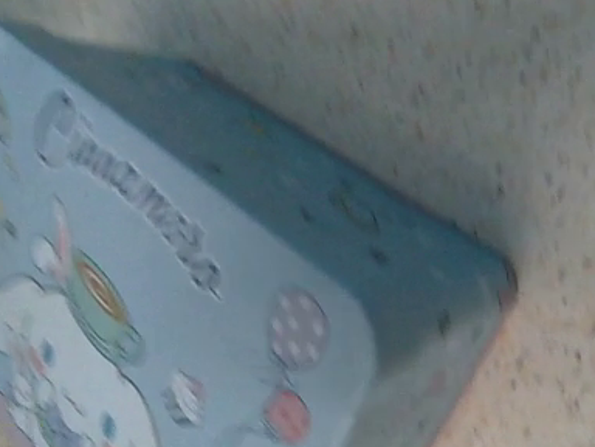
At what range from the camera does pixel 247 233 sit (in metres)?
0.130

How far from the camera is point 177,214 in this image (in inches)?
5.66

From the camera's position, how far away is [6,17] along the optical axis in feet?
1.131

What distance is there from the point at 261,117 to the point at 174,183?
0.256 feet

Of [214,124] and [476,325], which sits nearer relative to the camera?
[476,325]

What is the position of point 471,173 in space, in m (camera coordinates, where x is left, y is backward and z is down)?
(-0.051, -0.175, -0.015)

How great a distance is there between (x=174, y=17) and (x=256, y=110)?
0.065 m

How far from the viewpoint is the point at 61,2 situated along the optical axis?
0.309 metres

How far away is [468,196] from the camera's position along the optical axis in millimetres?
176

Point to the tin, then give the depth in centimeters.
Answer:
(177,346), 14.8 centimeters

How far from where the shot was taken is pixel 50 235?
0.184 m

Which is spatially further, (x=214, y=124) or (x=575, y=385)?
(x=214, y=124)

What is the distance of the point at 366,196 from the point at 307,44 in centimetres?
6.7

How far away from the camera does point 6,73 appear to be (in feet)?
0.631

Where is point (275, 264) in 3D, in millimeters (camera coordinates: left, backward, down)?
(4, -125, 9)

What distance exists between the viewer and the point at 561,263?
0.159 m

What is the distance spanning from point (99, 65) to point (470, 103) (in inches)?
4.38

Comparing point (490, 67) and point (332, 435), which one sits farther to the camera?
point (490, 67)
